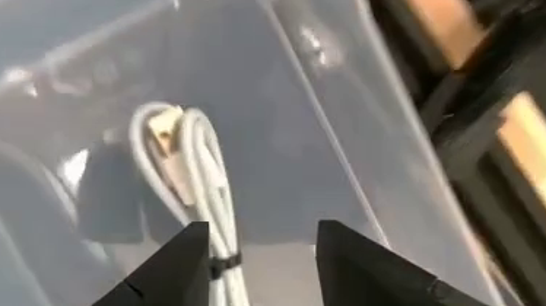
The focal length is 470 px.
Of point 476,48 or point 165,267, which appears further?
point 476,48

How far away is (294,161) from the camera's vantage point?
7.59 inches

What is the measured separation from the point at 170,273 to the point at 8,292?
0.482ft

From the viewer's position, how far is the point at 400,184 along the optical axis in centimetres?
18.7

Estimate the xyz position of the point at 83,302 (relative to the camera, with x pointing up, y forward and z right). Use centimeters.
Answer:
(-6.1, 18.7, -7.7)

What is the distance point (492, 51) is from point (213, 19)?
9.9 cm

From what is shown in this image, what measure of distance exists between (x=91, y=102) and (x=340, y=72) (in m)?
0.098

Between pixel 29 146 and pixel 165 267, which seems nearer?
pixel 165 267

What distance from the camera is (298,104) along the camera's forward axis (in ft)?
0.628

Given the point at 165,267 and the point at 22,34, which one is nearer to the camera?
the point at 165,267

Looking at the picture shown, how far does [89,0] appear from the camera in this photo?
181mm

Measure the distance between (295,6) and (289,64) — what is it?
22 millimetres

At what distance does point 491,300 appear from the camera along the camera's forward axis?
17.4 centimetres

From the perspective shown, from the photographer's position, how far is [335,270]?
9.4 centimetres

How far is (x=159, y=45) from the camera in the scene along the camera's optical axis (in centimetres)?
18.5

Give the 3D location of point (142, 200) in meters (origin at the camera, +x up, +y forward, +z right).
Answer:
(-0.019, 0.185, -0.052)

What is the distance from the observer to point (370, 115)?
0.189m

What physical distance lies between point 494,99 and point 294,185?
0.252 feet

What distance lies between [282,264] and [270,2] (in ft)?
0.342

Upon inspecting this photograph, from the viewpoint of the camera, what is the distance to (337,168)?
0.196 meters

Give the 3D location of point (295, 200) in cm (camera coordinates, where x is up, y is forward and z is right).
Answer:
(-1.9, 19.4, 0.9)
